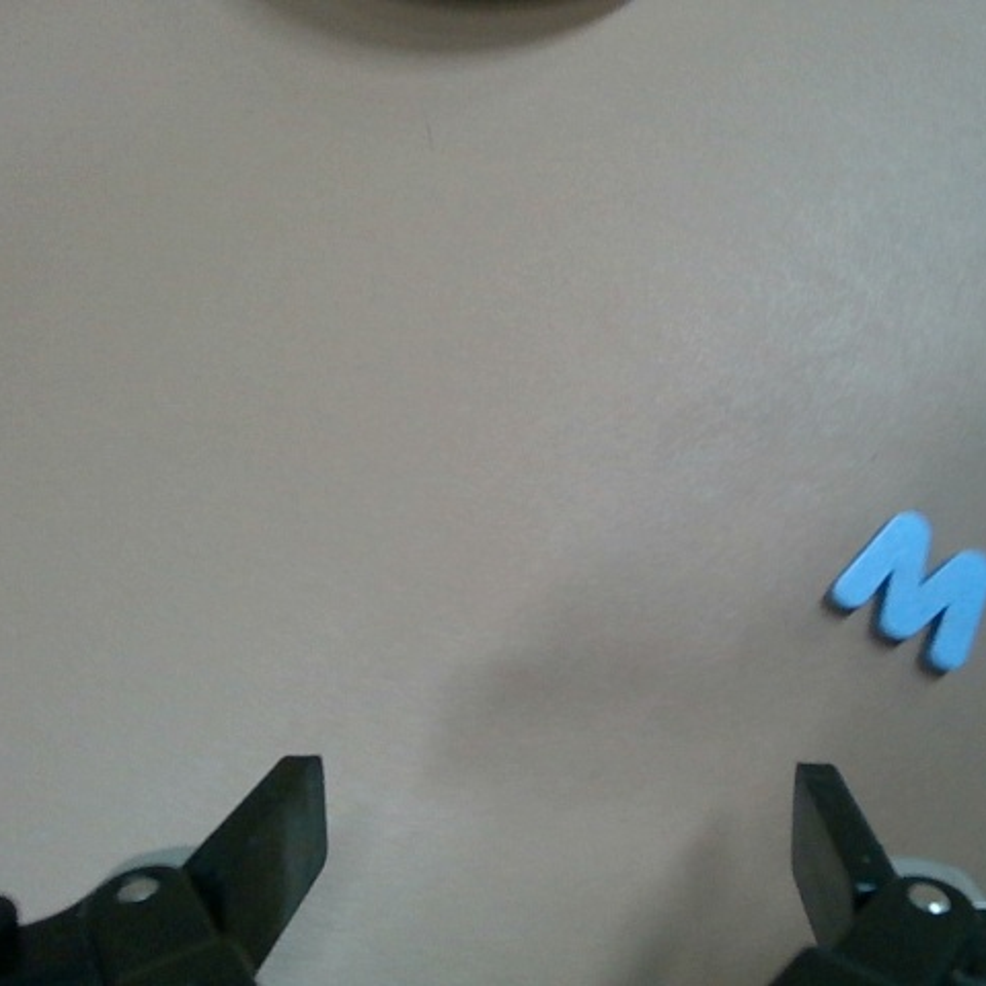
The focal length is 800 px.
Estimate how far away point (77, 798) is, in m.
0.210
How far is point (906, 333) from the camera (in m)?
0.234
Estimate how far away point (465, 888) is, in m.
0.204
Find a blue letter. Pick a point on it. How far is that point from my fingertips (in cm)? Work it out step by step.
Where the fingertips would meet: at (560, 802), depth ≈ 16.4 cm
Blue letter: at (947, 600), depth ≈ 21.1 cm
Ahead = object depth - fingertip depth = 21.1 - 16.4 = 4.7 cm
Right of the fingertips ≈ 10.0 cm
Down from the fingertips ≈ -3.6 cm
Straight-line distance = √(ahead² + right² + down²) = √(4.7² + 10.0² + (-3.6)²) = 11.6 cm
